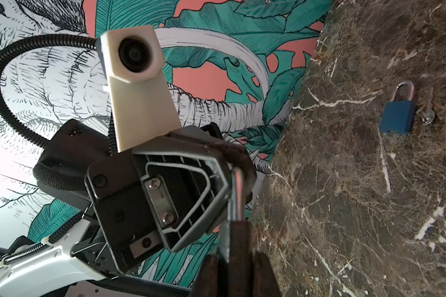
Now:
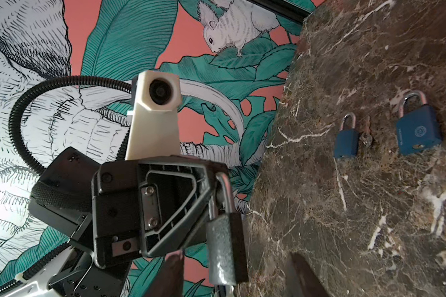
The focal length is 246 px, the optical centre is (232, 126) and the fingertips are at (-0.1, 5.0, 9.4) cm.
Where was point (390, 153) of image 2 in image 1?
out of view
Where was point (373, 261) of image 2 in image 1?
[421, 253]
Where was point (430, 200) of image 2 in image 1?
out of view
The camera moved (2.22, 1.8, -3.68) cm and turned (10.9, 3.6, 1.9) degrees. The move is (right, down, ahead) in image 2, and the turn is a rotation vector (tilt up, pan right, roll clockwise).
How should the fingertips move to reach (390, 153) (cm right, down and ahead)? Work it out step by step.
Match in image 1: out of view, so can't triangulate
Depth ≈ 27.6 cm
Right of the camera = (x - centre x) * depth / focal length = (390 - 232) * 27.6 / 246 = 17.7 cm
Down from the camera = (y - centre y) * depth / focal length = (153 - 126) * 27.6 / 246 = 3.0 cm
From the fingertips = (right, down, depth) - fingertips = (17.7, 3.0, 27.6) - (-0.1, 5.0, 9.4) = (17.8, -2.0, 18.2) cm
Between the fingers? no
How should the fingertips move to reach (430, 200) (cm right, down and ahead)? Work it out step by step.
Match in image 1: out of view, so can't triangulate
Depth ≈ 21.9 cm
Right of the camera ≈ 17.8 cm
Down from the camera ≈ 6.1 cm
From the fingertips = (right, down, depth) - fingertips = (17.8, 6.1, 21.9) - (-0.1, 5.0, 9.4) = (17.9, 1.1, 12.5) cm
Between the fingers? no
